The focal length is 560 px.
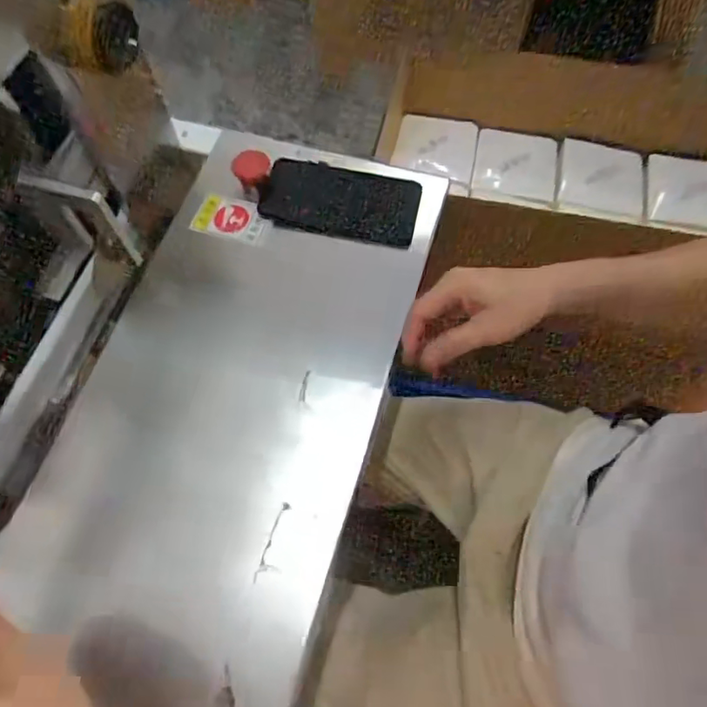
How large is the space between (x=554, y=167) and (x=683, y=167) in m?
0.188

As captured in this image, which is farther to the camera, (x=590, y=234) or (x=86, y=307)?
(x=590, y=234)

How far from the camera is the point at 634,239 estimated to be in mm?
606

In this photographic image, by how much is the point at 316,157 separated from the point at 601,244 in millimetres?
322

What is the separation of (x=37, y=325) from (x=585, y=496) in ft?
1.790

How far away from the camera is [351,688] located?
60.0cm

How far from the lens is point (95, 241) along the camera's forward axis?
0.506 meters

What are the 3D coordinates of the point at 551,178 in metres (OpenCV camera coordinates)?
(0.287, -0.253, 0.813)

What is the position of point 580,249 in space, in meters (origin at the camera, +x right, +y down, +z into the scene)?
(0.244, -0.112, 0.602)

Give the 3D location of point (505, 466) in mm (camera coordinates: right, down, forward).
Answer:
(175, 130, 646)

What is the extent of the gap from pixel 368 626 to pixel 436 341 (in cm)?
36.2

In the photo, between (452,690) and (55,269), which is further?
(452,690)

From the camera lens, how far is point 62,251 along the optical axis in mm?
498

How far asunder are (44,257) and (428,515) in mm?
487

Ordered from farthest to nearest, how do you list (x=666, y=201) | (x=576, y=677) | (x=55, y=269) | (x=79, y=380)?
(x=666, y=201) → (x=79, y=380) → (x=55, y=269) → (x=576, y=677)

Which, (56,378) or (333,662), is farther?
(333,662)

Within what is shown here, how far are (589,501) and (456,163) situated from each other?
518 mm

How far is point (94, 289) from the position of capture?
0.527 meters

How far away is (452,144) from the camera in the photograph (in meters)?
0.821

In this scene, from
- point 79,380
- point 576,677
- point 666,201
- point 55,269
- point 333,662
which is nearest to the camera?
point 576,677

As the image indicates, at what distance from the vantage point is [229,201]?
0.589m

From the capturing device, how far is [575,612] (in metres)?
0.463

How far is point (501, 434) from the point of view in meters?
0.664
